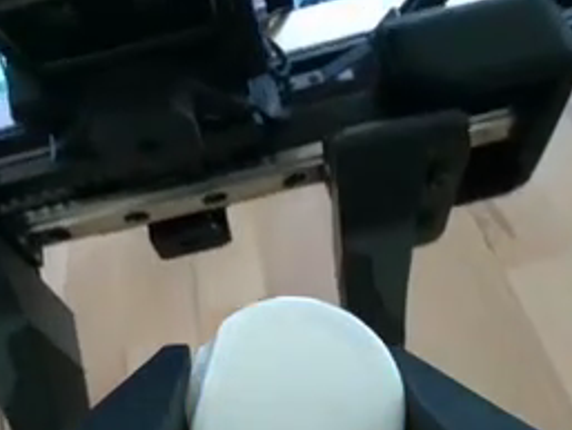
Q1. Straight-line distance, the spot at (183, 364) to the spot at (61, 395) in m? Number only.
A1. 0.07

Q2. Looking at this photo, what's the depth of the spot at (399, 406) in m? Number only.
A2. 0.09

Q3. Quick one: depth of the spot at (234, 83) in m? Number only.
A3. 0.17

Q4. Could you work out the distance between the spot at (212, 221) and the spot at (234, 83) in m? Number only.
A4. 0.04

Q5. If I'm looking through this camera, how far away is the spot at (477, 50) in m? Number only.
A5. 0.16

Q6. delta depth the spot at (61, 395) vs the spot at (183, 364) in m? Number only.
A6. 0.06

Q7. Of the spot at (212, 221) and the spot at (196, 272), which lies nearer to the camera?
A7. spot at (212, 221)

